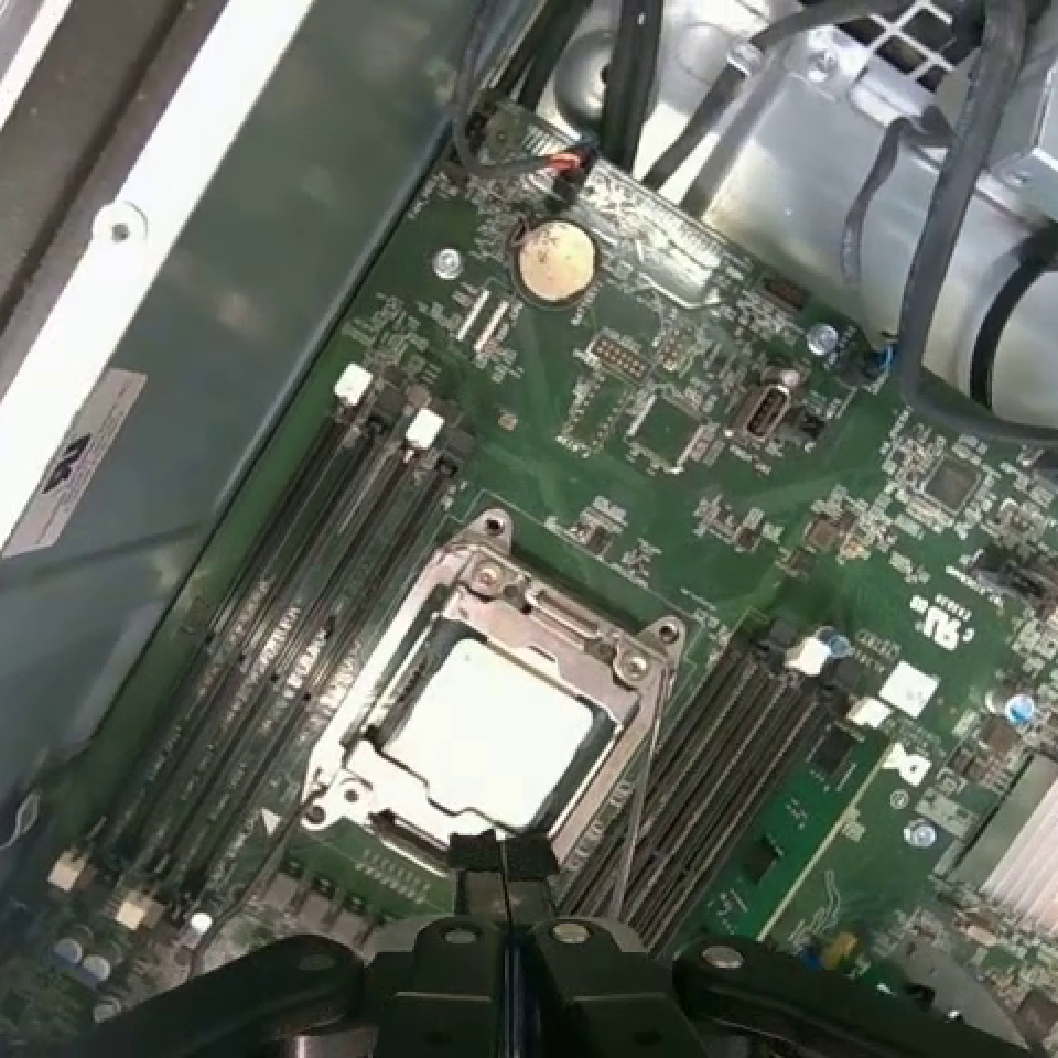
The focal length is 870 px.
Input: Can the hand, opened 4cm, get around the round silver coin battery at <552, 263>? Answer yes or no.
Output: Yes
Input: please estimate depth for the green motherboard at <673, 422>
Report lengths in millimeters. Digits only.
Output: 235
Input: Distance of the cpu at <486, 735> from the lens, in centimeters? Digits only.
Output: 23.5
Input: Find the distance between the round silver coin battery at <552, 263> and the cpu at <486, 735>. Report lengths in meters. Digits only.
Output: 0.125
